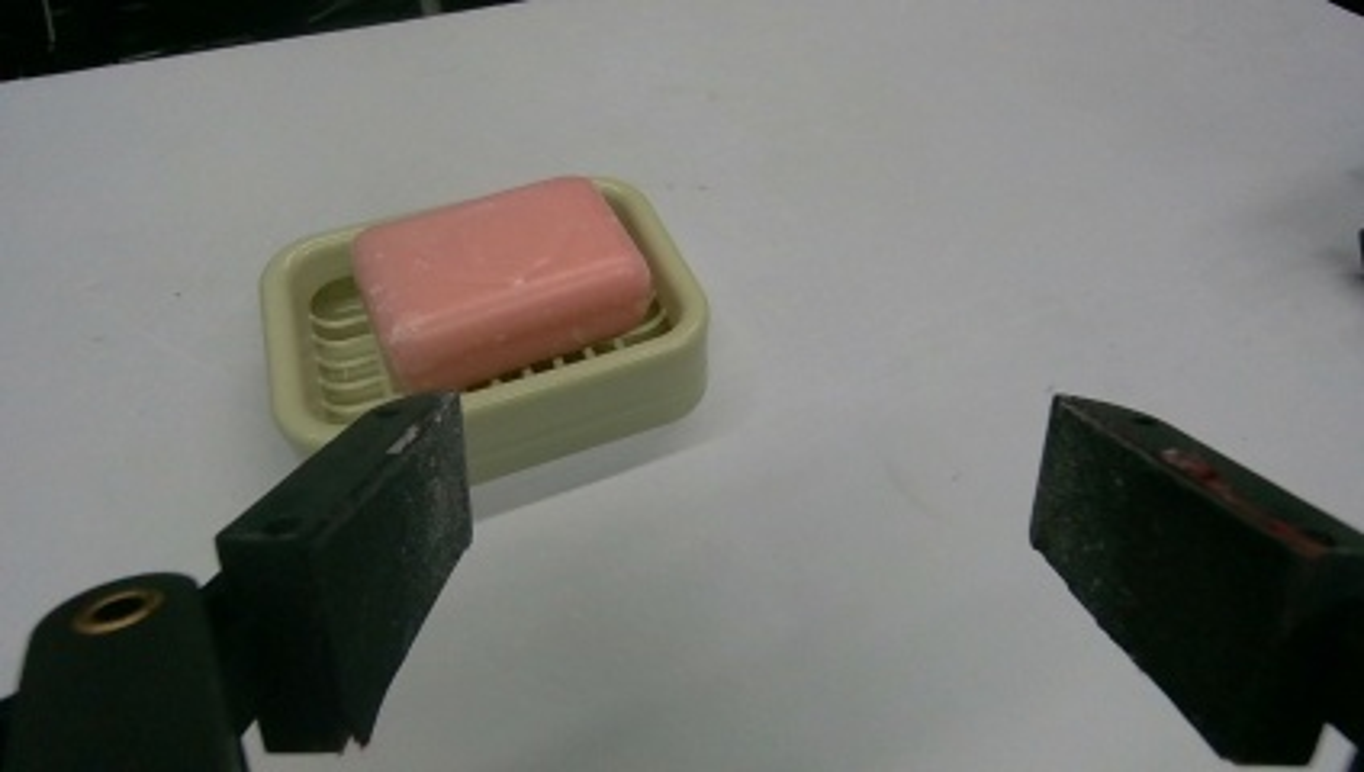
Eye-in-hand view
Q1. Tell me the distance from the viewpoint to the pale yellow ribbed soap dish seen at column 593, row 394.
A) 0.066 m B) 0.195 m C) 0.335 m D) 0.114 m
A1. B) 0.195 m

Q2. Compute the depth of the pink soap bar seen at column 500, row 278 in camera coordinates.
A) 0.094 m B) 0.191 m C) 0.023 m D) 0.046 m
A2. B) 0.191 m

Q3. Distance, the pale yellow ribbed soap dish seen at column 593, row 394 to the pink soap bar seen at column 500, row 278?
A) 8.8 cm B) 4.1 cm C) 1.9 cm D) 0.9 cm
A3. B) 4.1 cm

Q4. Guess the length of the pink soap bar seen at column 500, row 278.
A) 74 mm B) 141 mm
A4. A) 74 mm

